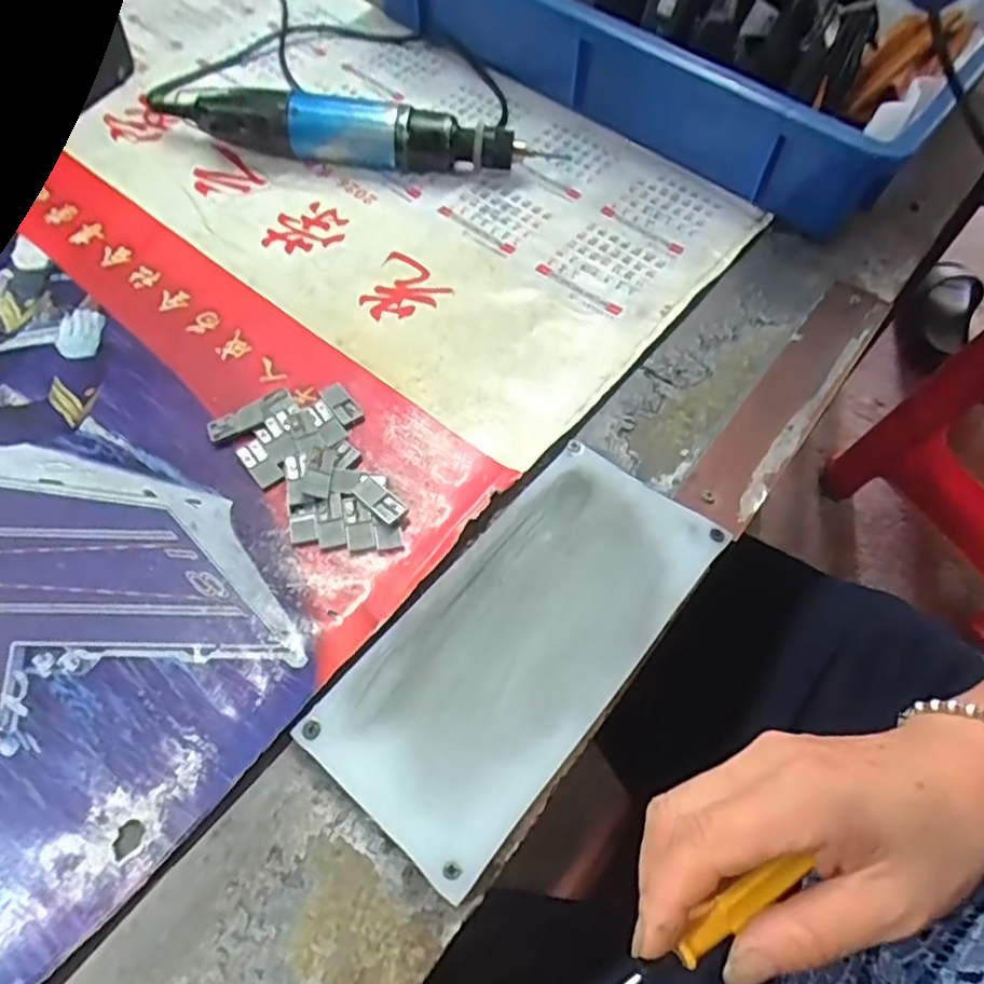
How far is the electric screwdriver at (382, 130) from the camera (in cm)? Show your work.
Edge pixels: (149, 106), (567, 159)
Real size across the line of sight ≈ 28.0 cm
Size in pixels = √((567 − 149)² + (159 − 106)²) = 421 px
Focal length ≈ 710 px
Depth = focal length × real size ÷ size in pixels = 710 × 28.0 ÷ 421 = 47.2 cm
